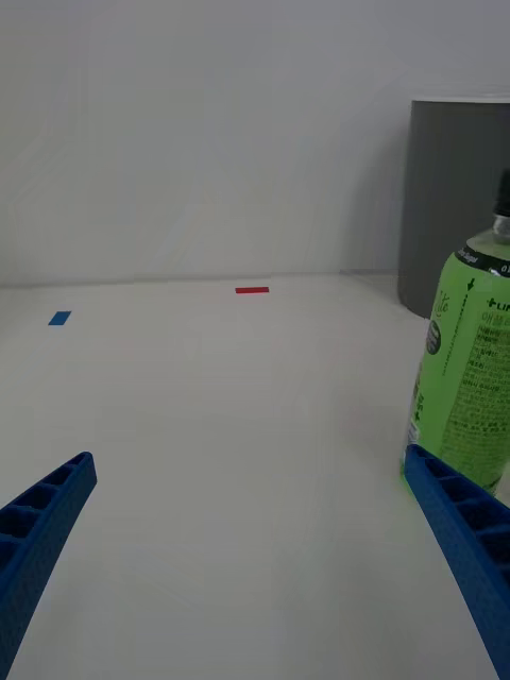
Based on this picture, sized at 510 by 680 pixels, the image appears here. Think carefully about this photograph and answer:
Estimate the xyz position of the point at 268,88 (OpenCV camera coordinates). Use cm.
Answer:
(1.7, -29.3, 47.9)

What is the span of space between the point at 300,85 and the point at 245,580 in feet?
1.64

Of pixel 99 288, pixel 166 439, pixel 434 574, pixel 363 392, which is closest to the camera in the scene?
pixel 434 574

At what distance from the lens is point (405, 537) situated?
24.6 centimetres

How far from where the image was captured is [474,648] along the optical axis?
0.633 ft

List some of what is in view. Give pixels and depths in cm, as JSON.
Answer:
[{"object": "bottle", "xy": [468, 361], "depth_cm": 21.3}]

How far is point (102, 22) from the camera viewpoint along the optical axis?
0.44 meters

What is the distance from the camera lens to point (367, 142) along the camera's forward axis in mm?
517

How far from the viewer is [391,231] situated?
57.8 centimetres

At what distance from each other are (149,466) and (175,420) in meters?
0.05

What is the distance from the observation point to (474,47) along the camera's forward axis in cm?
47.1

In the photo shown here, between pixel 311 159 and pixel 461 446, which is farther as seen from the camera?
pixel 311 159

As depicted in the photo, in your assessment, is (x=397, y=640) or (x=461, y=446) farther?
(x=461, y=446)

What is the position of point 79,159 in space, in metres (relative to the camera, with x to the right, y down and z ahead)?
(-0.212, -0.222, 0.504)

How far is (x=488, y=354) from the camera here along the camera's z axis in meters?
0.20

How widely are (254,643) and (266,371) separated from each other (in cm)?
23.9

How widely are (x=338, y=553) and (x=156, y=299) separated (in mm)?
395

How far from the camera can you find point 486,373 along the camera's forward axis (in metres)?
0.21
